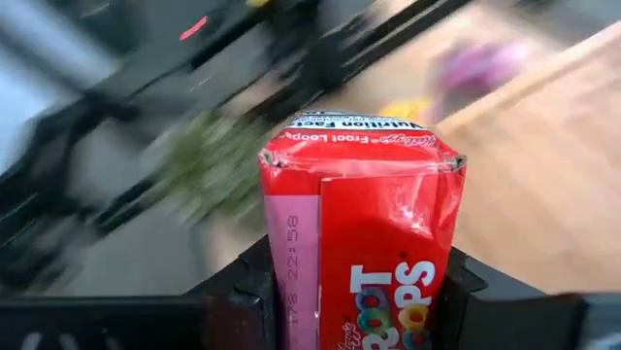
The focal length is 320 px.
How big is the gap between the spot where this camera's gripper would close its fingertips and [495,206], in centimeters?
23.4

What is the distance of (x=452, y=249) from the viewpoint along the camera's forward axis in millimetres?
78

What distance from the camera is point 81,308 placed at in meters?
0.034

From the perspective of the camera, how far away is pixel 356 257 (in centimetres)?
6.2

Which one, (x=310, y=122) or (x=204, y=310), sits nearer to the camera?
(x=204, y=310)

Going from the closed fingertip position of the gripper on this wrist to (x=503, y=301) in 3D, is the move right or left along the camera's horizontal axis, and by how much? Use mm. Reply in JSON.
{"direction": "right", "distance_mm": 21}

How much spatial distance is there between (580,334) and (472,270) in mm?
31

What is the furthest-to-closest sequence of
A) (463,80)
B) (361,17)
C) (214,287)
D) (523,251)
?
(361,17) > (463,80) > (523,251) > (214,287)

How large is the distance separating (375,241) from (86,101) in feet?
2.283

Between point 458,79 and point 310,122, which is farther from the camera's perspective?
point 458,79

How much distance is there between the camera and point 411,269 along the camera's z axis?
0.206ft

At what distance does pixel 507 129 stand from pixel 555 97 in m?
0.056

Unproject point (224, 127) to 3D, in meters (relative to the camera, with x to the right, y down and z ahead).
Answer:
(-0.127, -0.066, 0.435)

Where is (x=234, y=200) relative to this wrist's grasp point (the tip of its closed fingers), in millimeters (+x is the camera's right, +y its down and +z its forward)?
(-127, 17, 336)

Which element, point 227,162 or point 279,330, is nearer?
point 279,330

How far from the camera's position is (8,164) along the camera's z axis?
2.233ft

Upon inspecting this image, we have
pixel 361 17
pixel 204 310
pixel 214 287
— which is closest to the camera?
pixel 204 310

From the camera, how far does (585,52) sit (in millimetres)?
314

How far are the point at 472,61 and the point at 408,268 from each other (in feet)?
1.443

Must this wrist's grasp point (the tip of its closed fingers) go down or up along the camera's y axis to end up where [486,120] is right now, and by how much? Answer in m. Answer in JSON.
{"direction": "up", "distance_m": 0.075}

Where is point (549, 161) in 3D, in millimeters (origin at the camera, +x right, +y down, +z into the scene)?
(212, -12, 282)

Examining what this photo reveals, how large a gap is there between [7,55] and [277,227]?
0.890 meters

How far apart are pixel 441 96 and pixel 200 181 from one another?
357 millimetres

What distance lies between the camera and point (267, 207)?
0.063 metres

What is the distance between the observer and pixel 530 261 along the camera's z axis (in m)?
0.264

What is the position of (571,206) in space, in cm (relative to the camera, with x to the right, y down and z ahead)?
(21.7, 2.7, 26.5)

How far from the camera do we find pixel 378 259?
62 mm
